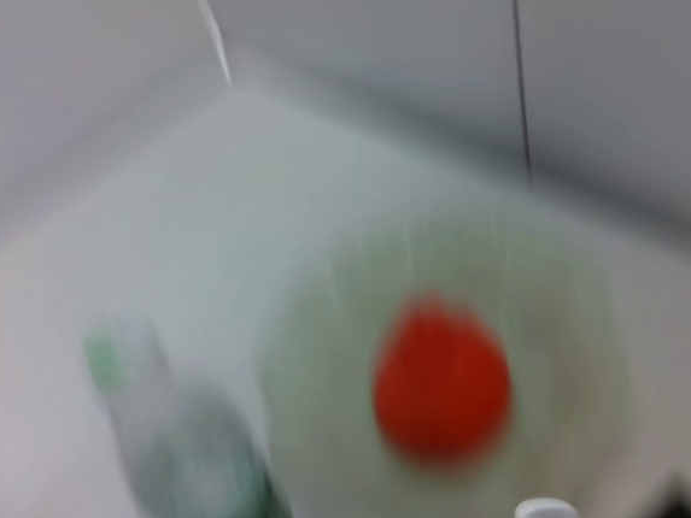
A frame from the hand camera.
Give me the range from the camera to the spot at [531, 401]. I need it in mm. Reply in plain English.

About 434 millimeters.

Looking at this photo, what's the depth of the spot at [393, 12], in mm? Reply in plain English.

636 millimeters or so.

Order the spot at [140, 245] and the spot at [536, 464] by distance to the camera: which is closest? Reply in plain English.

The spot at [536, 464].

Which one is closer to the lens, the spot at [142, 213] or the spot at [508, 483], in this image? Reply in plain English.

The nearer one is the spot at [508, 483].

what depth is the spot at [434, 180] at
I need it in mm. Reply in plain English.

Close to 593 millimeters.

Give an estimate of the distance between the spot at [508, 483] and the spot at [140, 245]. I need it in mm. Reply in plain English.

Best guess: 380 millimeters.

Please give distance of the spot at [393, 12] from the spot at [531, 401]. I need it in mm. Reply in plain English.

Around 367 millimeters, point to point.

